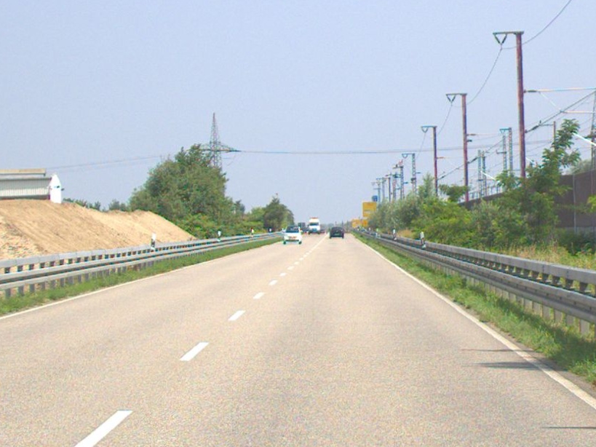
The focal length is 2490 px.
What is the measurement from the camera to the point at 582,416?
19.0 meters

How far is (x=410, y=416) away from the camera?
1905cm

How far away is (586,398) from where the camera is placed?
68.9 ft

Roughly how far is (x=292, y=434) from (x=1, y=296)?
25.1 metres

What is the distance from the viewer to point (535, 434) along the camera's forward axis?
17545 mm

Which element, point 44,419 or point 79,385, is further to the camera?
point 79,385

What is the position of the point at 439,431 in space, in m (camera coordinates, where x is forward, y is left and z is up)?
(17.86, -1.02, -1.48)

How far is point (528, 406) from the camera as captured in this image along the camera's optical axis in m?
19.9

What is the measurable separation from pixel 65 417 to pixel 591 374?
698 cm

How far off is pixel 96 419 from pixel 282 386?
387 cm

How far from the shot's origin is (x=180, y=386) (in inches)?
885

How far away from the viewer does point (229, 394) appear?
21.4 metres

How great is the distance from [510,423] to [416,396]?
278 cm

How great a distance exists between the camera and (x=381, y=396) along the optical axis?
2125 centimetres

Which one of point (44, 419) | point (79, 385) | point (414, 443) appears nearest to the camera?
point (414, 443)

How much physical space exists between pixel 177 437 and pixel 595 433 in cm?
299

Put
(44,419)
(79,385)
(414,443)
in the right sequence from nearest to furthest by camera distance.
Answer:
(414,443), (44,419), (79,385)

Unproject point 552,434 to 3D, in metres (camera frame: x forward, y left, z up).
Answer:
(17.47, -1.79, -1.47)

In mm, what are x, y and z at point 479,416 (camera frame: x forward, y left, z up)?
(19061, -1392, -1465)

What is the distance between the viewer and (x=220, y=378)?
23600mm

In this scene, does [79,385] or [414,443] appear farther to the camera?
[79,385]

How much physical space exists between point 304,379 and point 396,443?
261 inches
